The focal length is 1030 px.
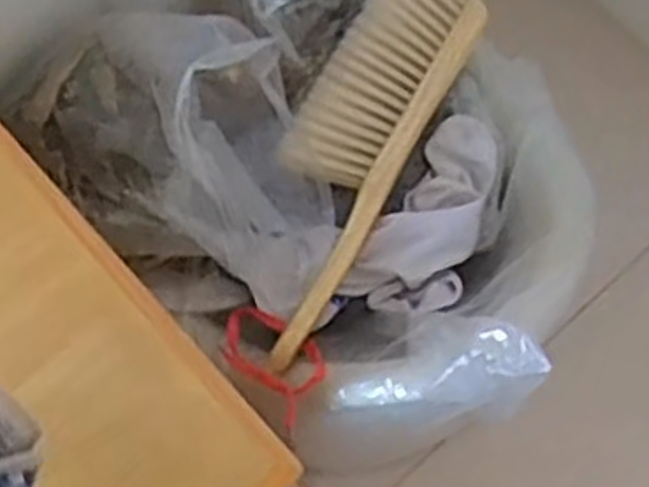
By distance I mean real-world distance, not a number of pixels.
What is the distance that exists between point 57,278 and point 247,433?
136 mm

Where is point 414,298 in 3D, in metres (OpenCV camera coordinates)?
(0.065, 0.040, 0.750)

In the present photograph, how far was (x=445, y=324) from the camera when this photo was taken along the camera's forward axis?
0.666 meters

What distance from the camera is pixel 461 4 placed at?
798mm

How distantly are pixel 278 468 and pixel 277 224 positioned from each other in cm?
23.8

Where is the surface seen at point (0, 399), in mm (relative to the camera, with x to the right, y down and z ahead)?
(-110, 53, 353)

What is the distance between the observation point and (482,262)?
2.518ft

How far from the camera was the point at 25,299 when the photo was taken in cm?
57.5

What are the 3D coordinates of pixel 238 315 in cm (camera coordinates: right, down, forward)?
(-6.4, 5.4, 76.8)

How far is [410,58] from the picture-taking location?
79.0 centimetres

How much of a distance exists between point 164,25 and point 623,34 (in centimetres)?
62.6

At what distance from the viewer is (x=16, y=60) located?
76.1cm

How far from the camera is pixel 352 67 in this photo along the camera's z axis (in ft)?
2.566

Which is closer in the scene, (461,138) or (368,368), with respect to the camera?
(368,368)

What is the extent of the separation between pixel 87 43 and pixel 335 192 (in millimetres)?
217

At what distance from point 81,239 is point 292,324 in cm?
19.3

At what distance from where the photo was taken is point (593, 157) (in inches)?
50.00

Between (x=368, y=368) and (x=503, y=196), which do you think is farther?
(x=503, y=196)

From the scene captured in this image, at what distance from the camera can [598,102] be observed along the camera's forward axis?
4.014 ft

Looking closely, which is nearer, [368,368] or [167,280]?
[368,368]

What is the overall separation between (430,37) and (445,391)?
0.932 ft
